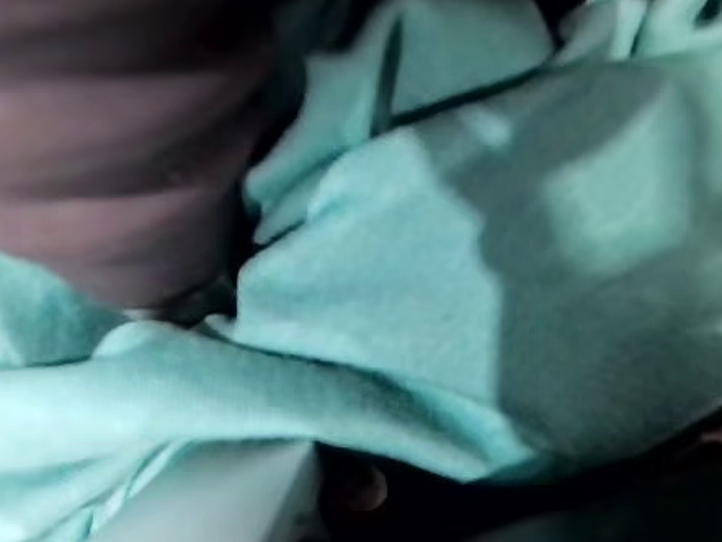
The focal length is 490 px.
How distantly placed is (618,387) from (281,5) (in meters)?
0.074

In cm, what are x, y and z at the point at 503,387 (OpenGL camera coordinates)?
(2.1, -1.7, -7.2)

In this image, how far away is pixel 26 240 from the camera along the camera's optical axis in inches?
3.19

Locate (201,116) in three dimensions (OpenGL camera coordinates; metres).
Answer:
(-0.022, 0.022, -0.071)

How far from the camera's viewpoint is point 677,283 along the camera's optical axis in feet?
0.254

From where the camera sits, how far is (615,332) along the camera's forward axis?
0.250 ft

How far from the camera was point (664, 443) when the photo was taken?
7.7 cm

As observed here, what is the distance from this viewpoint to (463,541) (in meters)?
0.060

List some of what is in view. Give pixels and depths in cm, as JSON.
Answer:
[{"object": "teal cloth", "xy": [551, 262], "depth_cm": 7.6}]

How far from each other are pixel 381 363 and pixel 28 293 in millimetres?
66

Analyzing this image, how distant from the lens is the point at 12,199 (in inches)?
3.02

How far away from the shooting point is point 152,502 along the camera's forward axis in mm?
62

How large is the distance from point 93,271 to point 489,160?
69mm

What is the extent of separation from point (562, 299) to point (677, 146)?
0.031 m

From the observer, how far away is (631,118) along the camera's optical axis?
0.078 meters
